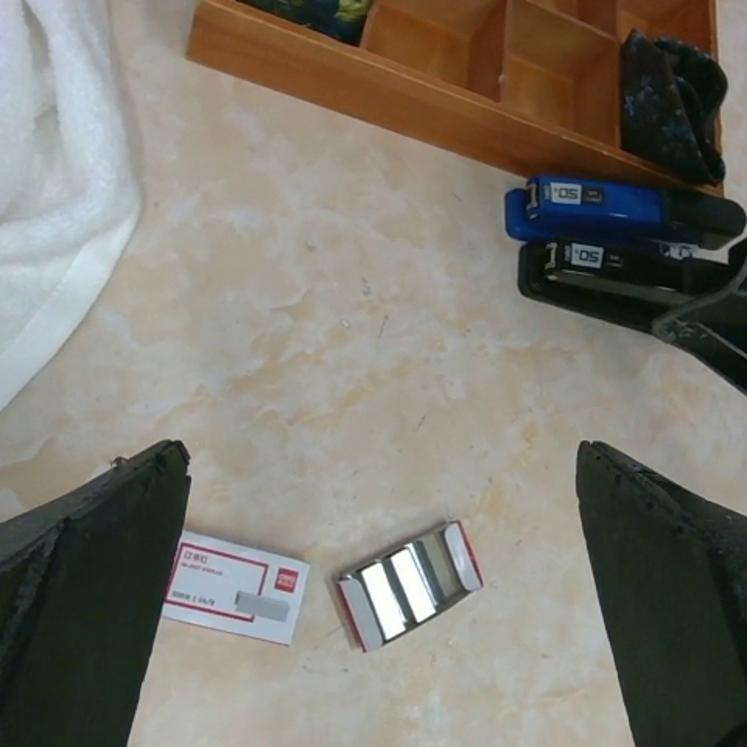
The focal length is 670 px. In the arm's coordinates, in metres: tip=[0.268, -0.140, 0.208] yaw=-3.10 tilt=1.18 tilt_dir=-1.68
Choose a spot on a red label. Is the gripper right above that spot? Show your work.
Red label: at (287, 581)
Spot straight below the gripper: (235, 520)
Offset right in the image ≈ 0.024 m
Offset up in the image ≈ -0.029 m
Image right, in the arm's axes = (cos(yaw), sin(yaw)) = (cos(-3.10), sin(-3.10)) = (-0.999, -0.042)
Image up, in the arm's axes = (-sin(yaw), cos(yaw)) = (0.042, -0.999)
Move = offset right × image right + offset up × image up = 0.024 × (-0.999, -0.042) + (-0.029) × (0.042, -0.999) = (-0.025, 0.028) m
New position = tip + move = (0.268, -0.140) + (-0.025, 0.028) = (0.243, -0.112) m
Length of the move = √((-0.025)² + 0.028²) = 0.038 m
Lined up (within 0.02 m)? 0.038 ≥ 0.02, so no
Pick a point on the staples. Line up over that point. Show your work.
Staples: at (411, 584)
Spot straight below the gripper: (235, 520)
Offset right in the image ≈ 0.091 m
Offset up in the image ≈ -0.031 m
Image right, in the arm's axes = (cos(yaw), sin(yaw)) = (cos(-3.10), sin(-3.10)) = (-0.999, -0.042)
Image up, in the arm's axes = (-sin(yaw), cos(yaw)) = (0.042, -0.999)
Move = offset right × image right + offset up × image up = 0.091 × (-0.999, -0.042) + (-0.031) × (0.042, -0.999) = (-0.092, 0.027) m
New position = tip + move = (0.268, -0.140) + (-0.092, 0.027) = (0.176, -0.113) m
Length of the move = √((-0.092)² + 0.027²) = 0.096 m
Lined up to begin with (within 0.02 m)? 0.096 ≥ 0.02, so no
